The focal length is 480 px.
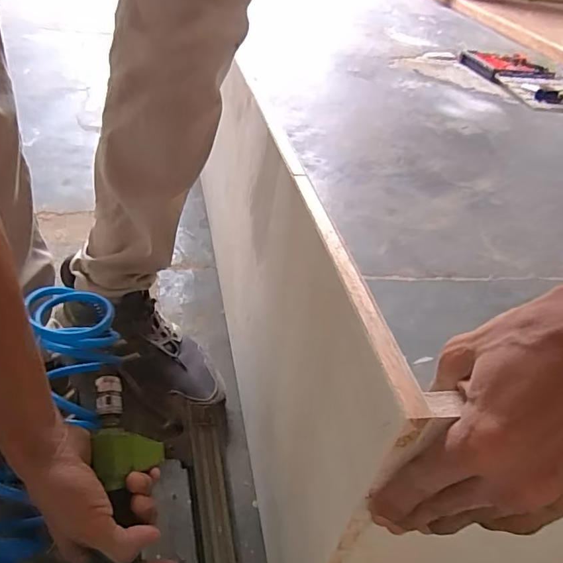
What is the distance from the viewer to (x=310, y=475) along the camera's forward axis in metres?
0.358

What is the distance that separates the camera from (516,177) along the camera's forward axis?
4.551 ft

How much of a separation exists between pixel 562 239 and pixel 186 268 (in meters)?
0.834

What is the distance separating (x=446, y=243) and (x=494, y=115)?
93.8cm

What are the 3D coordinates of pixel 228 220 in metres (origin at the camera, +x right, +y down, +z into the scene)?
(-0.082, -0.090, 0.738)

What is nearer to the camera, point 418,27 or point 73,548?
point 73,548

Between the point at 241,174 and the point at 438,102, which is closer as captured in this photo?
the point at 241,174

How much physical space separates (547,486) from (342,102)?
1624 millimetres

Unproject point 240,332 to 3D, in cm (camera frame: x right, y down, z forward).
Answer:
(-5.7, 6.9, 64.3)

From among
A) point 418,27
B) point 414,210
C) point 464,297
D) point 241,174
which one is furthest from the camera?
point 418,27

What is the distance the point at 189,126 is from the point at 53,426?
0.308 meters

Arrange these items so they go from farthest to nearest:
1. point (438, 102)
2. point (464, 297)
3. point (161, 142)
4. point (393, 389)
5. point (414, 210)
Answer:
point (438, 102), point (414, 210), point (464, 297), point (161, 142), point (393, 389)

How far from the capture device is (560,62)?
8.083ft

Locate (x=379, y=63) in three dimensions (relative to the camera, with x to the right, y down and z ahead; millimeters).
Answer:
(382, -870, 2091)

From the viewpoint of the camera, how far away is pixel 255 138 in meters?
0.554

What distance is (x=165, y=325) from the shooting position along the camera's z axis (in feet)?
2.037

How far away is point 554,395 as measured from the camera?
210mm

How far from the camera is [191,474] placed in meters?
0.435

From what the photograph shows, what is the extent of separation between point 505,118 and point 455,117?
0.752 feet

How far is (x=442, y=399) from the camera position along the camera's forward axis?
0.241m

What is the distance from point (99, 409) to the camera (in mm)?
410

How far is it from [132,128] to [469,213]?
3.001ft

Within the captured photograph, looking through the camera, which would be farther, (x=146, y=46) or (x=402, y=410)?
(x=146, y=46)
